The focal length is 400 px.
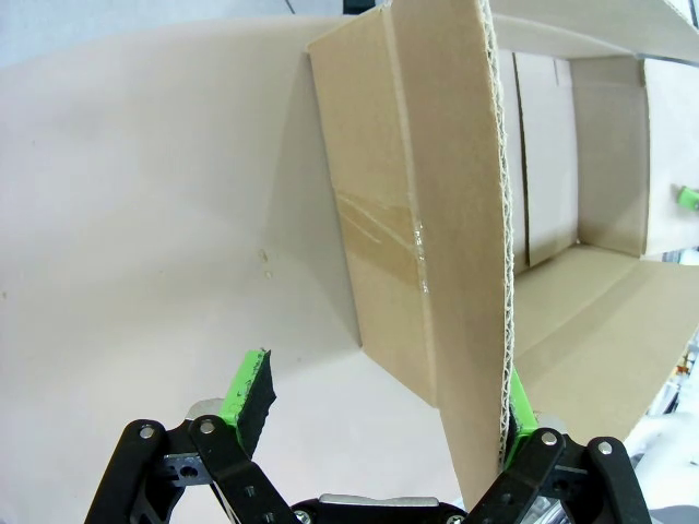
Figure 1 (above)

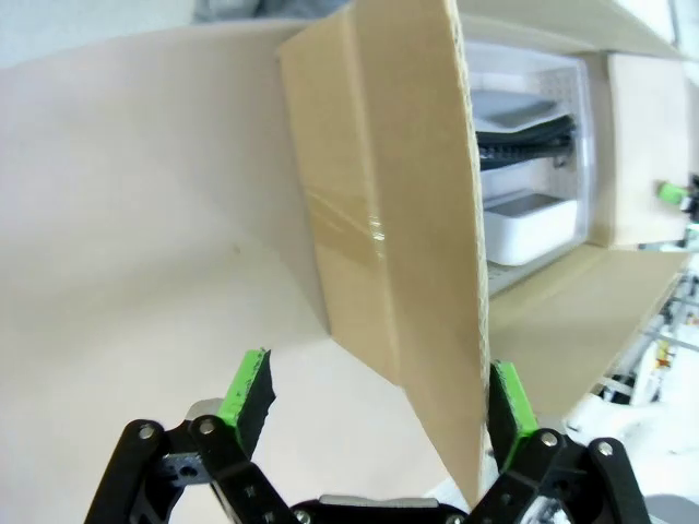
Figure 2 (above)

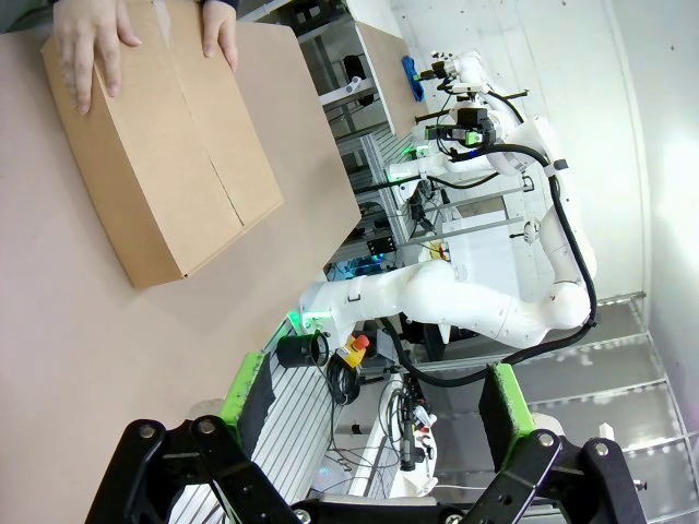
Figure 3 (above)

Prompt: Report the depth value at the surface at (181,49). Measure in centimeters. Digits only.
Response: 44

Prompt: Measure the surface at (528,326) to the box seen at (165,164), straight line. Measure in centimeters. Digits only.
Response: 71

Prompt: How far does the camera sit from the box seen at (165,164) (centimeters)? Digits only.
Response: 41

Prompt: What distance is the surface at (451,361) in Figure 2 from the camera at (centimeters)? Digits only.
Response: 16

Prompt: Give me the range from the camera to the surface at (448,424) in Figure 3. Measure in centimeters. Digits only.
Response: 282

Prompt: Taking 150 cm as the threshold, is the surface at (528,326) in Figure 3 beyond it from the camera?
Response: no

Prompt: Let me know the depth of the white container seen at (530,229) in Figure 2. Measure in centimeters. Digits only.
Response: 33

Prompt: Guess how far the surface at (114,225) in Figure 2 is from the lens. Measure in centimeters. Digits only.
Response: 24

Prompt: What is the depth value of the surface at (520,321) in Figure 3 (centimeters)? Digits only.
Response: 75

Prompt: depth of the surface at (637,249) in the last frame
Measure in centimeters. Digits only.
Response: 288

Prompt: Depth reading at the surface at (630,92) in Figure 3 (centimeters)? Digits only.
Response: 235

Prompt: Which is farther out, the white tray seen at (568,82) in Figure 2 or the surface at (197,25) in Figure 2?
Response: white tray seen at (568,82) in Figure 2

